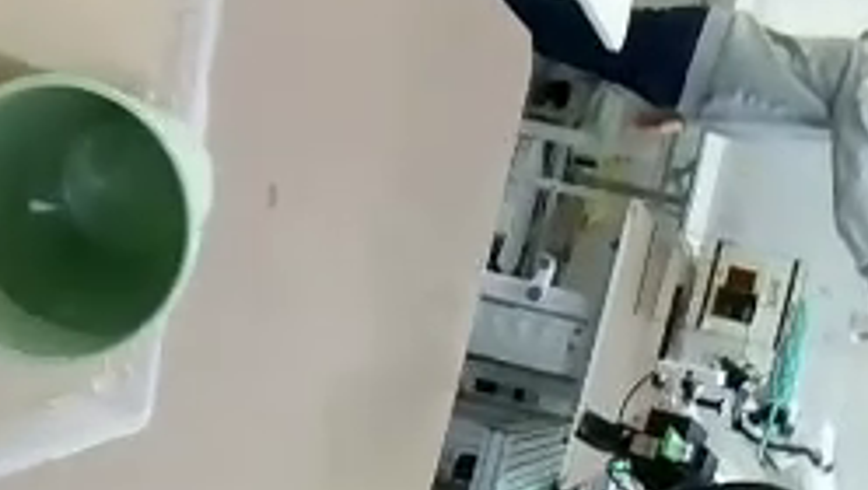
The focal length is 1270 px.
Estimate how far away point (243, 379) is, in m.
0.796
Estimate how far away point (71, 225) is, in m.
0.396
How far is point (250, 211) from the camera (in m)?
0.741
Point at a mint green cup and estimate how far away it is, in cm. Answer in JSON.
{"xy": [64, 194], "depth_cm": 39.7}
